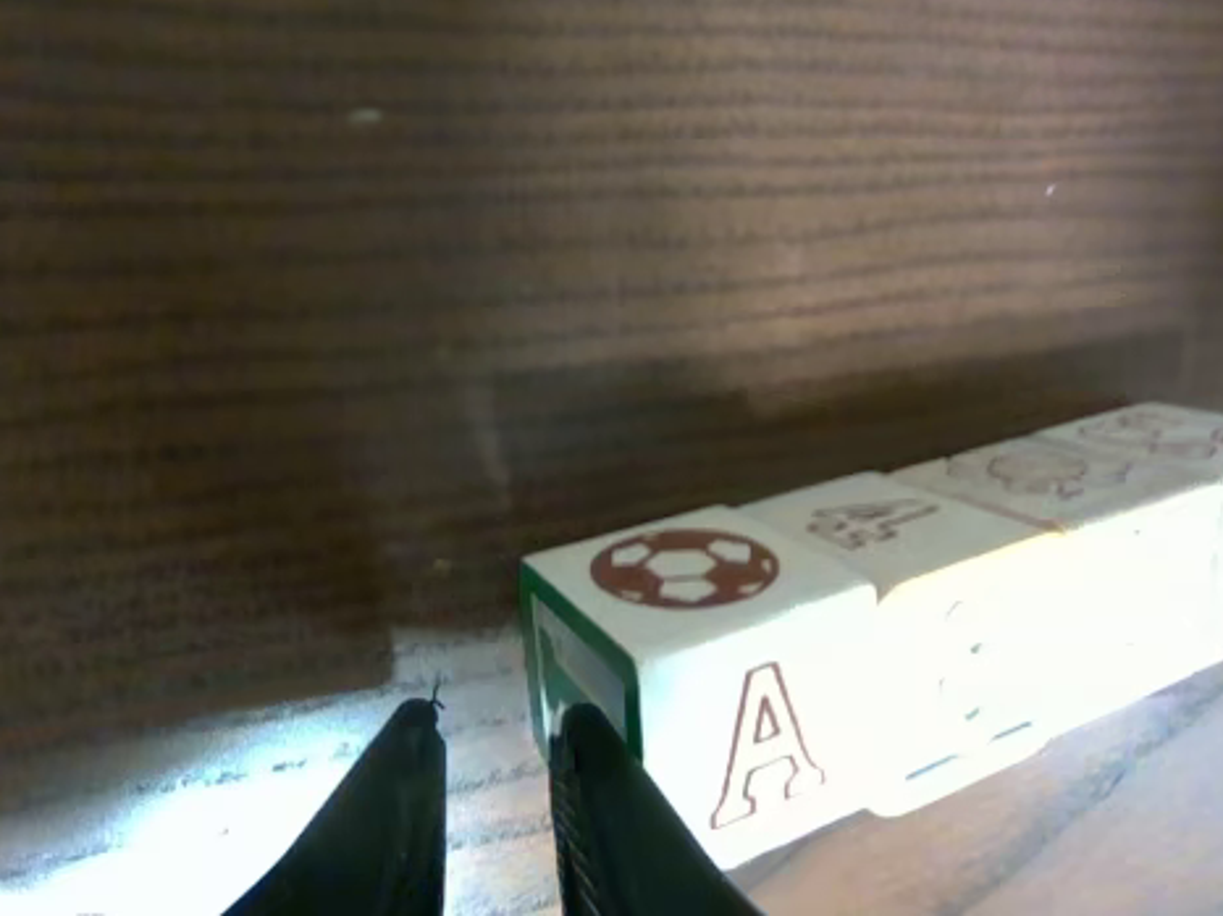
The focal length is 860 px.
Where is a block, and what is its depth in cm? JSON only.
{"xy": [696, 618], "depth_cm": 8.9}
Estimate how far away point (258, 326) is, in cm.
9.1
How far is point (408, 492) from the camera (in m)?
0.10
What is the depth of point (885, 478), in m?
0.12
